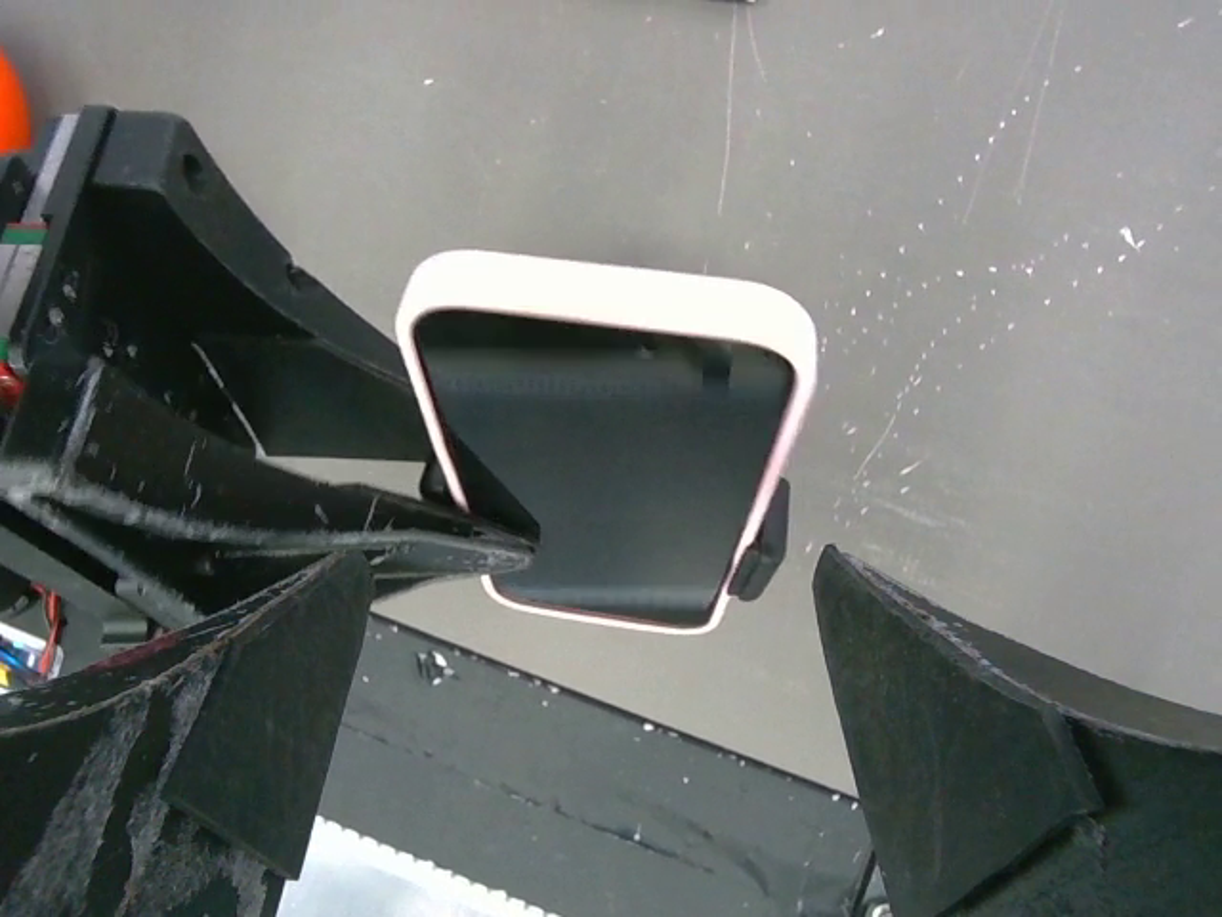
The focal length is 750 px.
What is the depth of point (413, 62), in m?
0.41
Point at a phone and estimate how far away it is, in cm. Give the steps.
Position in the image: (611, 461)
Edge pixels: (425, 423), (785, 467)
Size in pixels = sqrt((785 - 425)^2 + (467 - 423)^2) = 363 px
Actual size: about 8.2 cm
Distance from the camera = focal length * actual size / size in pixels = 750 * 8.2 / 363 = 16.9 cm
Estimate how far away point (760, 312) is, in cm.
13.9
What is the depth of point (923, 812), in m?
0.10
